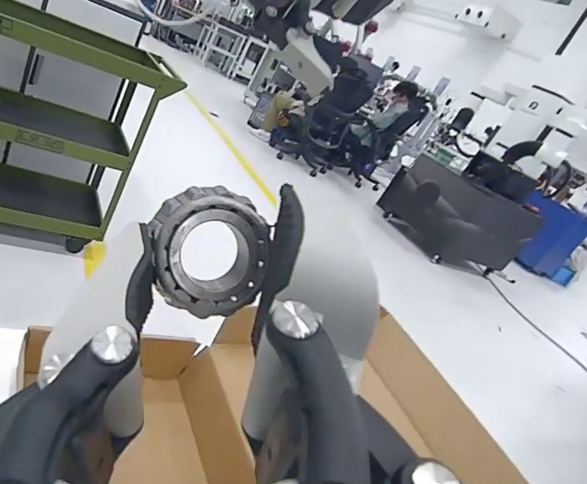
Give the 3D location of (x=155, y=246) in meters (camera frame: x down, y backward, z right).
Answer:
(0.002, -0.115, -0.037)

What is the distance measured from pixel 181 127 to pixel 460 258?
2338 millimetres

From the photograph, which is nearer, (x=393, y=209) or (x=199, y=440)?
(x=199, y=440)

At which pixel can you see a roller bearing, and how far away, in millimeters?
(208,299), 122 millimeters

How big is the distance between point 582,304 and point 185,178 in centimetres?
409.7

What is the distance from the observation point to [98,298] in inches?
3.68

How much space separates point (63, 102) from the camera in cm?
149.1

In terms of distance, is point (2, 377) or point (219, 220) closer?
point (219, 220)

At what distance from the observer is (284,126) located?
418.8 centimetres

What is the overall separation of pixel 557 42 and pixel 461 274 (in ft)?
14.348

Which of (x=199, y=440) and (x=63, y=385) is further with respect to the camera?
(x=199, y=440)

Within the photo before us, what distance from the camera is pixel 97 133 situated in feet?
4.757

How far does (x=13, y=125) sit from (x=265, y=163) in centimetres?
256.2

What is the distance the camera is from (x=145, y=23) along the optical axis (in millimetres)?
1467

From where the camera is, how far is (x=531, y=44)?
6.459 metres

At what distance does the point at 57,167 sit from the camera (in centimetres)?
161.6

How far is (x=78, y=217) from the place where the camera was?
1.514 m

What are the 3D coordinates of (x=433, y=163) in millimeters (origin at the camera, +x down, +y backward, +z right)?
(-595, -3675, 1043)
